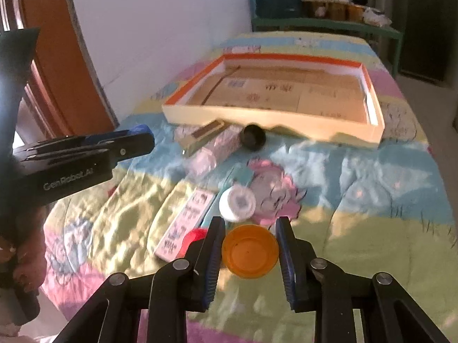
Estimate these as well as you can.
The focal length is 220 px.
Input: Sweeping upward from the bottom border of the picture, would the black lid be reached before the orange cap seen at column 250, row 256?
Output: No.
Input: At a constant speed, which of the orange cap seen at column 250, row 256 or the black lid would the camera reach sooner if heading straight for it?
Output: The orange cap.
